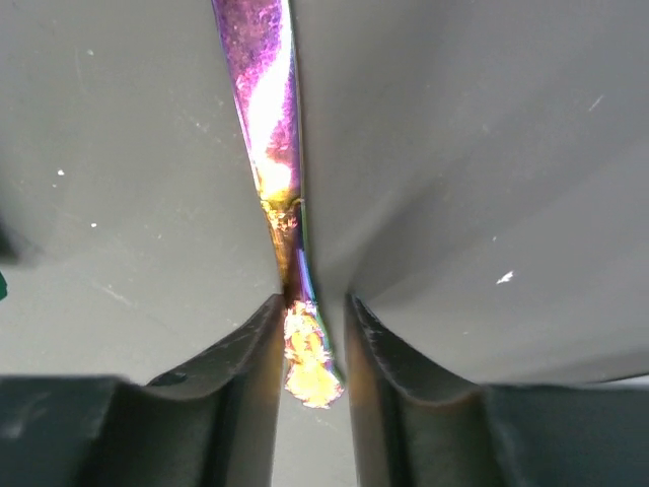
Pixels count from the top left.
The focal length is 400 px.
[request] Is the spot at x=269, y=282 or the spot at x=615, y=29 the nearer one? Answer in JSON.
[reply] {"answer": "spot at x=615, y=29"}
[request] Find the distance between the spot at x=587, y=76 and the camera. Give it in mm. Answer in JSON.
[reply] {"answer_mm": 96}
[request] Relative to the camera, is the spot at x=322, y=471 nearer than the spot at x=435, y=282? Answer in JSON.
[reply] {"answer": false}
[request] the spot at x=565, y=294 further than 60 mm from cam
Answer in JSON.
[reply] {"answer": true}
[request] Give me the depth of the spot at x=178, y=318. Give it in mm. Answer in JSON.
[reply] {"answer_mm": 168}
